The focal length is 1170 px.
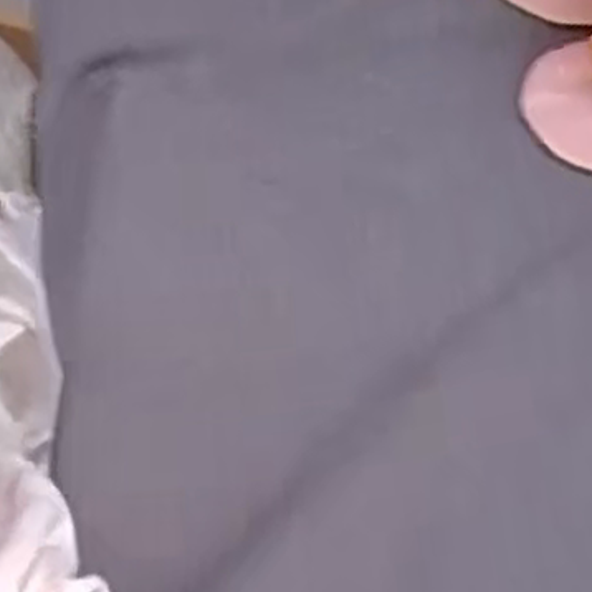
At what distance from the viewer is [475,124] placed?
46.7 centimetres

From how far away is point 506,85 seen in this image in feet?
1.553

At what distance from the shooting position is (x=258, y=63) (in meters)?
0.481

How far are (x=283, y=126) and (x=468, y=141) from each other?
0.251 ft

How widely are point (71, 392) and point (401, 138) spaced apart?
0.173 meters

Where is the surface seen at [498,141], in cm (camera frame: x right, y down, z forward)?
(8.1, -6.1, 45.7)

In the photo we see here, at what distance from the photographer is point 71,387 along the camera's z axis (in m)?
0.395

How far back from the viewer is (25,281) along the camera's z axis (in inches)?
25.81

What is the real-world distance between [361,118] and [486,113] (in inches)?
2.05

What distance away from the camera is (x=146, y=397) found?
0.391 metres

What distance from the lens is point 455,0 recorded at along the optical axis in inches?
19.91

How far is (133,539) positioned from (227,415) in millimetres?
48

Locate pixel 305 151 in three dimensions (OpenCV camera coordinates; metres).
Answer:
(0.004, -0.059, 0.473)

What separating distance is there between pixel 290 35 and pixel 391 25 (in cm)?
4.5

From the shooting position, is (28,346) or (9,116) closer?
(28,346)

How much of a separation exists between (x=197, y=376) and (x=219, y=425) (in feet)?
0.085

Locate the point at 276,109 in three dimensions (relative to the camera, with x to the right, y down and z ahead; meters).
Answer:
(-0.008, -0.077, 0.479)

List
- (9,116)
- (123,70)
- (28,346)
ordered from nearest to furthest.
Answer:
(123,70) → (28,346) → (9,116)

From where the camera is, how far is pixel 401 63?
1.596ft

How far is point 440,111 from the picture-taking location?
0.477 meters

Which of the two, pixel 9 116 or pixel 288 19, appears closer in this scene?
pixel 288 19

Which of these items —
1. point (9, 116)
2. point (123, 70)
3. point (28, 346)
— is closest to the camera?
point (123, 70)

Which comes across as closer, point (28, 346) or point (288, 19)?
point (288, 19)
